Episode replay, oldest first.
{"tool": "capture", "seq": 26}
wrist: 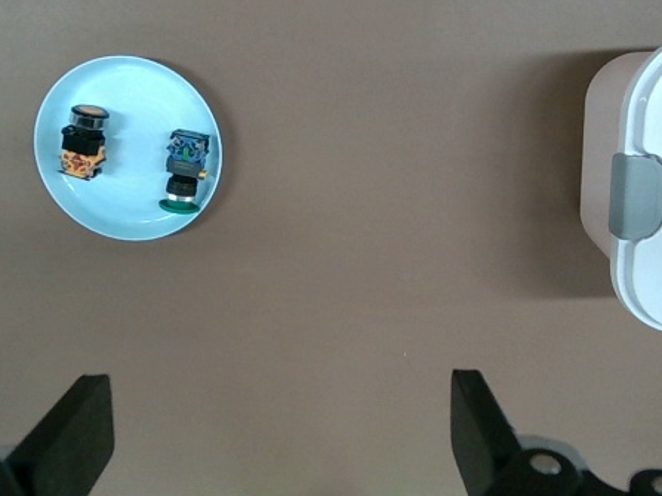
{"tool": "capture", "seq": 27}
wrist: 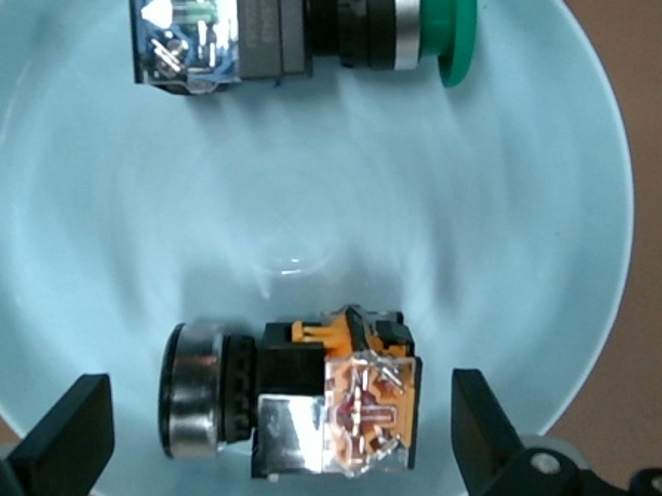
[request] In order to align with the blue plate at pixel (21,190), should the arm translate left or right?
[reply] left
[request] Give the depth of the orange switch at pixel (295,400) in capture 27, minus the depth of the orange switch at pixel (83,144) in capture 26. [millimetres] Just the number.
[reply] -401
